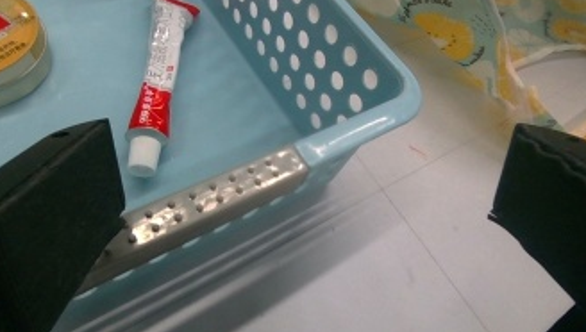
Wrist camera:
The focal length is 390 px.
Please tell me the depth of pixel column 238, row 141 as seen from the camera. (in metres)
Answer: Around 0.219 m.
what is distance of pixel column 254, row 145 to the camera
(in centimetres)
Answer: Around 22.1 cm.
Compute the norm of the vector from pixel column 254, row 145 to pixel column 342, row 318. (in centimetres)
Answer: Around 10.3 cm.
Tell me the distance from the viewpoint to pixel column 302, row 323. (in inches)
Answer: Around 7.1 in.
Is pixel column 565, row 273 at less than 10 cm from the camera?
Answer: Yes.
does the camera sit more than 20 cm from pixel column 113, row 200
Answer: No.
